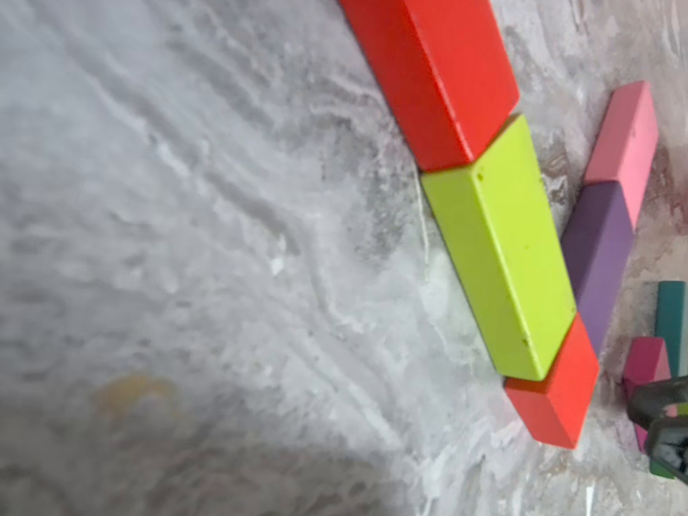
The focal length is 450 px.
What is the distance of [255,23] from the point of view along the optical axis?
0.261 feet

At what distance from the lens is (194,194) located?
0.07 meters

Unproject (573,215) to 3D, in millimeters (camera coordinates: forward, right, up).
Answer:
(155, 85, 15)

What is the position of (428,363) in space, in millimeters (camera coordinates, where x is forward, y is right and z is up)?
(105, 20, -23)

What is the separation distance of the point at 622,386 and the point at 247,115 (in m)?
0.21

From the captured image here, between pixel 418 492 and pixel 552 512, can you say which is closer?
pixel 418 492

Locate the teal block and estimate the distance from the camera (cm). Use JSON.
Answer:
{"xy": [674, 316], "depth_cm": 23.2}

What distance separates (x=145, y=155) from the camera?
0.225ft

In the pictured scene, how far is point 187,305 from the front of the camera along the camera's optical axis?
0.233 ft

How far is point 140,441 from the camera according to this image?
0.07 meters

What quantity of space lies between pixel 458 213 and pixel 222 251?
0.171 feet

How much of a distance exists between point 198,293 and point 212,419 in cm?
1.8

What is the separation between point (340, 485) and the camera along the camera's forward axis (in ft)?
0.28

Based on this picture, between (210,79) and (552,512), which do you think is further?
(552,512)

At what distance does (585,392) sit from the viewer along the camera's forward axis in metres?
0.13

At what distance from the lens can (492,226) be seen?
0.10 meters

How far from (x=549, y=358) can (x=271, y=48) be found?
3.75 inches

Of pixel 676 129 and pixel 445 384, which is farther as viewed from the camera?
pixel 676 129
